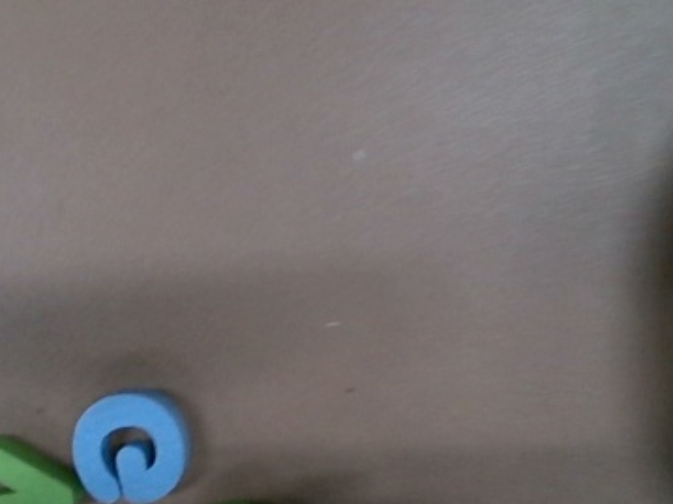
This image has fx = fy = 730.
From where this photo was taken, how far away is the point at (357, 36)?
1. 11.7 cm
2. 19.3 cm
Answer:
2. 19.3 cm
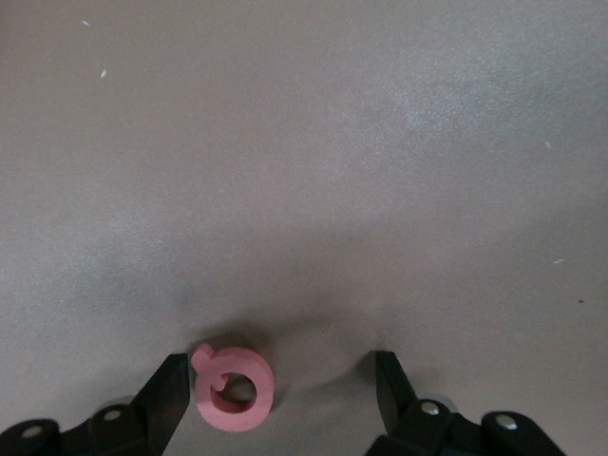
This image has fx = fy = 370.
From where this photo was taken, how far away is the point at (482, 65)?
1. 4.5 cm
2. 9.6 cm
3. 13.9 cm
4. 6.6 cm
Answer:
3. 13.9 cm
